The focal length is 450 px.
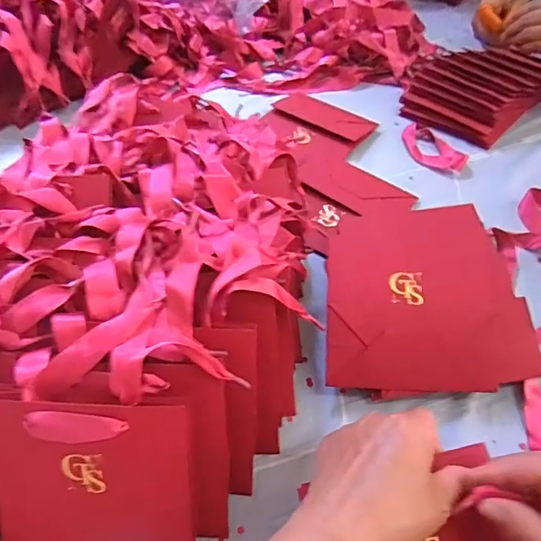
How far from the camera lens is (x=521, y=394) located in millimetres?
366

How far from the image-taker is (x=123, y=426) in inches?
10.57

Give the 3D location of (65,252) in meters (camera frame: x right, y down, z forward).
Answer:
(-0.177, -0.013, 0.393)

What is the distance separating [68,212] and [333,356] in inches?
10.99

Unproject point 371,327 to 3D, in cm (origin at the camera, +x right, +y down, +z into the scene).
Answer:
(8.5, 4.9, 37.2)

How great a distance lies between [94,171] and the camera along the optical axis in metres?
0.46

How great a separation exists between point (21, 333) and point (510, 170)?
0.57 meters

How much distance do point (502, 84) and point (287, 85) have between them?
31.4cm

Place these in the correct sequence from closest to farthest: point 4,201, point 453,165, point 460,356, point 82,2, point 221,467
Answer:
point 221,467
point 460,356
point 4,201
point 453,165
point 82,2

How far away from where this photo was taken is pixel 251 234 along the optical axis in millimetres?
348

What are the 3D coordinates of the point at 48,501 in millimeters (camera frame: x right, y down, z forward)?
(-151, 158, 289)

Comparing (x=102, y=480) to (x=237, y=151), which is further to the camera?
(x=237, y=151)

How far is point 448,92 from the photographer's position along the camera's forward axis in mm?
674

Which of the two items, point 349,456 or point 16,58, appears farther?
point 16,58

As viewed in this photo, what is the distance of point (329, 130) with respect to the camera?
25.70 inches

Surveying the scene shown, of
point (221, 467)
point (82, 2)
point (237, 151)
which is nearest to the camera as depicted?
point (221, 467)

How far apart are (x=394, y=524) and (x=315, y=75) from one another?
0.69 meters

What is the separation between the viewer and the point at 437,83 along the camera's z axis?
687 mm

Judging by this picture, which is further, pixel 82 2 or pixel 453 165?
pixel 82 2

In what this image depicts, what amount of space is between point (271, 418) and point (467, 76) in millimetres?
568

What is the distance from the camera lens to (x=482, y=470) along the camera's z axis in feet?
0.85

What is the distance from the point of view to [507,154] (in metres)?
0.59

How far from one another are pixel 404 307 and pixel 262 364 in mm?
138
